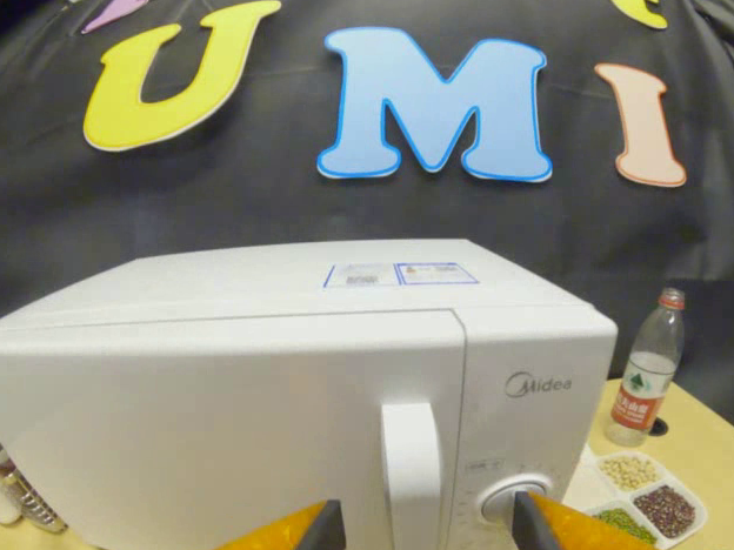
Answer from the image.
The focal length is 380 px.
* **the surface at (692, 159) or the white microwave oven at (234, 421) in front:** The white microwave oven at (234, 421)
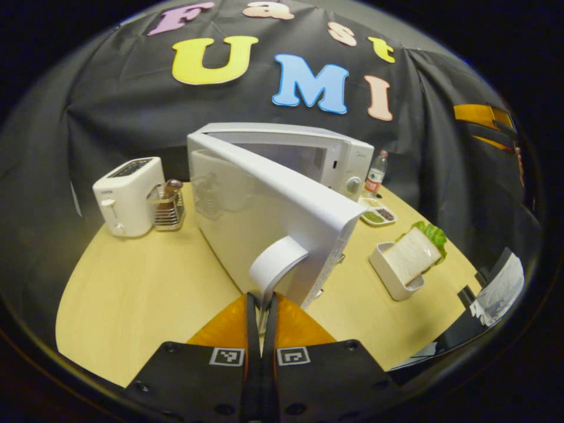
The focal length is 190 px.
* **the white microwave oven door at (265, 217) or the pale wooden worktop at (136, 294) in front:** The white microwave oven door
